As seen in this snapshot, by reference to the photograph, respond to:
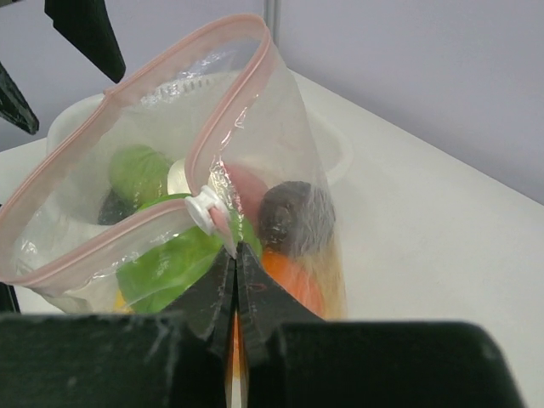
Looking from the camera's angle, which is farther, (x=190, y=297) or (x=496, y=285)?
(x=496, y=285)

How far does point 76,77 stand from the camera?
668mm

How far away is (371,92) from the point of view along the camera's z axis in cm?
78.9

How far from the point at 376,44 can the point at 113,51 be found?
0.607 m

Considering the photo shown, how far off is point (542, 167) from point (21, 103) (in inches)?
27.58

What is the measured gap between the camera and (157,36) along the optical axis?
29.10 inches

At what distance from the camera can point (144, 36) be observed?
72.0 centimetres

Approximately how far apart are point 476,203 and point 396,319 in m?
0.269

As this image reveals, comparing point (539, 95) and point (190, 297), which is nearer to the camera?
point (190, 297)

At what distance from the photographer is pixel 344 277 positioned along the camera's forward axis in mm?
480

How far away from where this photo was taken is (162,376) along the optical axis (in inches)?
1.18

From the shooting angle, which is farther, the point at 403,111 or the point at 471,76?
the point at 403,111

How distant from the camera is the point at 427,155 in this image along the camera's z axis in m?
0.686

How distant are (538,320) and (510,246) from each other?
11.4 cm

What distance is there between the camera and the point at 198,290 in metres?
0.094

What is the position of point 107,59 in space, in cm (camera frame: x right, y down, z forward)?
(-12.0, -10.6, 25.7)

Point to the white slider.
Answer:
[205,209]

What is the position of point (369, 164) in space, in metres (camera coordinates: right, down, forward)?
(0.168, -0.069, 0.660)
